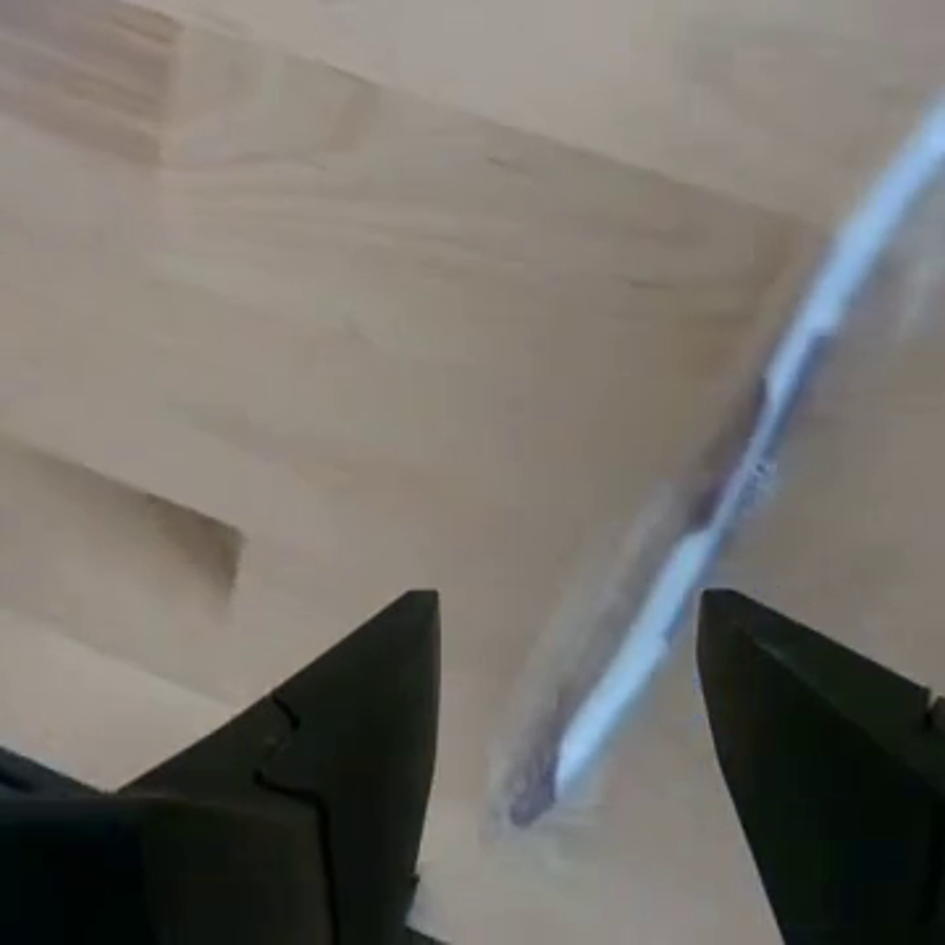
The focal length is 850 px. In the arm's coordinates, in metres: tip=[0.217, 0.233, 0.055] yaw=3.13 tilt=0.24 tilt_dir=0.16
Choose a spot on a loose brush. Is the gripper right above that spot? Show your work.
Loose brush: at (849, 266)
Where the gripper would land: (615, 458)
Offset right in the image ≈ 0.037 m
Offset up in the image ≈ 0.037 m
Image right, in the arm's axes = (cos(yaw), sin(yaw)) = (cos(3.13), sin(3.13)) = (-1.000, 0.012)
Image up, in the arm's axes = (-sin(yaw), cos(yaw)) = (-0.012, -1.000)
Move = offset right × image right + offset up × image up = 0.037 × (-1.000, 0.012) + 0.037 × (-0.012, -1.000) = (-0.037, -0.037) m
New position = tip + move = (0.217, 0.233) + (-0.037, -0.037) = (0.180, 0.196) m
Distance to move = √((-0.037)² + (-0.037)²) = 0.052 m
Lined up (within 0.02 m)? 0.052 ≥ 0.02, so no
